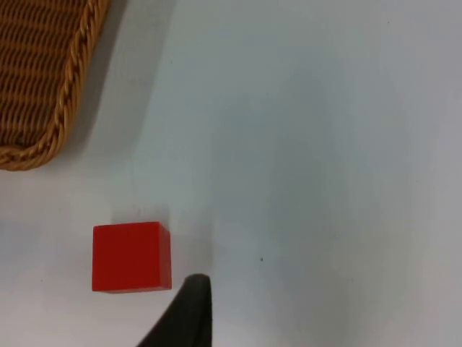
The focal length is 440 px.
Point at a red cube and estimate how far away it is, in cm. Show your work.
Position in the image: (131, 252)
Edges: (130, 223), (132, 291)
Apparent size = sqrt((132 - 130)^2 + (291 - 223)^2) = 68 px
Real size ≈ 4.9 cm
Distance = focal length * real size / apparent size = 440 * 4.9 / 68 = 31.7 cm
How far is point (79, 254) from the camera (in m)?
0.372
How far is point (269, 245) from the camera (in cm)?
36.7
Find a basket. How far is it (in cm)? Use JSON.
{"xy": [48, 36], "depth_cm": 41.8}
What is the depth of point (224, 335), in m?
0.348
